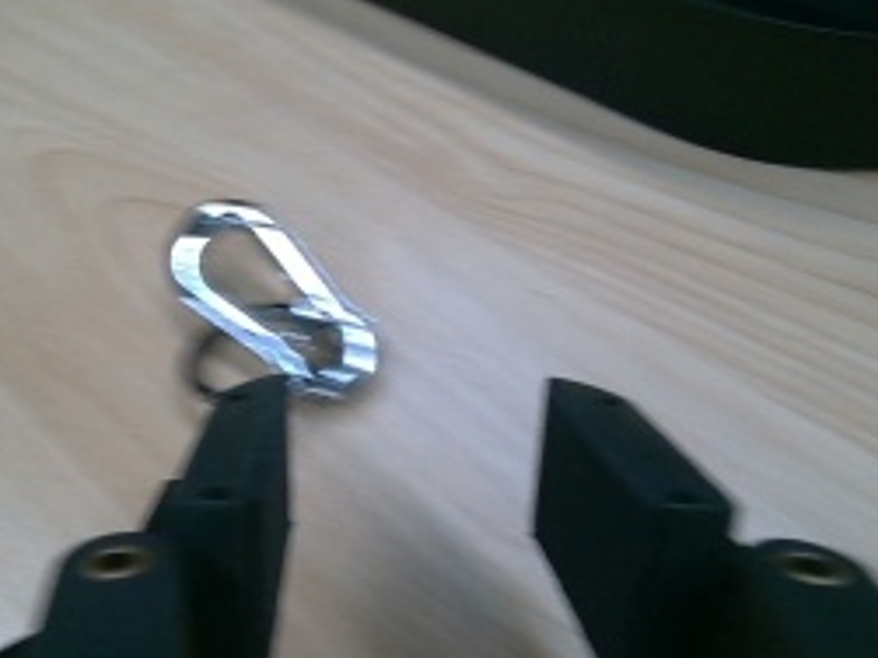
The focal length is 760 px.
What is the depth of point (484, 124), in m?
0.177
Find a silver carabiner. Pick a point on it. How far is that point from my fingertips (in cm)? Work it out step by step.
Where the fingertips would meet: pixel (412, 457), depth ≈ 11.2 cm
Silver carabiner: pixel (320, 313), depth ≈ 14.5 cm
Forward = object depth − fingertip depth = 14.5 − 11.2 = 3.3 cm
Right of the fingertips ≈ -1.5 cm
Down from the fingertips ≈ -2.5 cm
Total distance = √(forward² + right² + down²) = √(3.3² + (-1.5)² + (-2.5)²) = 4.4 cm
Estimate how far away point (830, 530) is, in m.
0.120
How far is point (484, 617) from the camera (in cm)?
11.9
